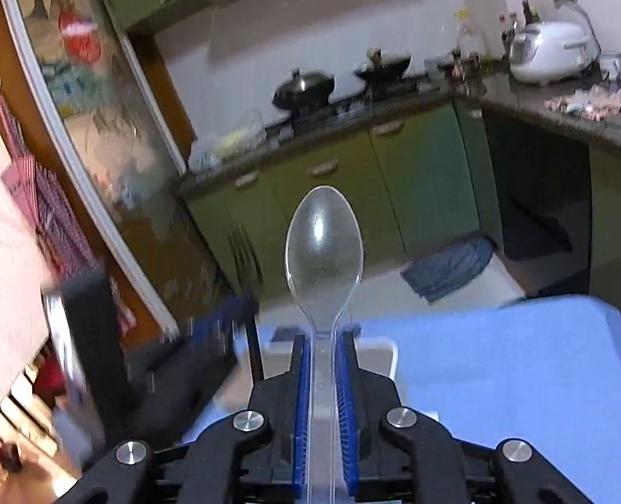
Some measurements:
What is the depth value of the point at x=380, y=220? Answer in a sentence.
The camera is 1734 mm from the point at x=380, y=220.
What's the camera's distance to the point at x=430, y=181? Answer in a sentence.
I'd say 1635 mm.
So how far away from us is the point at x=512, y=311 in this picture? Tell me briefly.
Close to 431 mm.
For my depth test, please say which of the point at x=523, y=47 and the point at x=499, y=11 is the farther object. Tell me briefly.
Looks like the point at x=499, y=11.
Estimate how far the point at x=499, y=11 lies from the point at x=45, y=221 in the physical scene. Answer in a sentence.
I get 2138 mm.
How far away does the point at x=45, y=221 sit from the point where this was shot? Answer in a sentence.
It's roughly 1034 mm from the lens.
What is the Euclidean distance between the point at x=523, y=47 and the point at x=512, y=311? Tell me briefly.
Somewhere around 1109 mm.
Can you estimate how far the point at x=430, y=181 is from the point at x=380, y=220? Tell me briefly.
About 298 mm, straight-line.
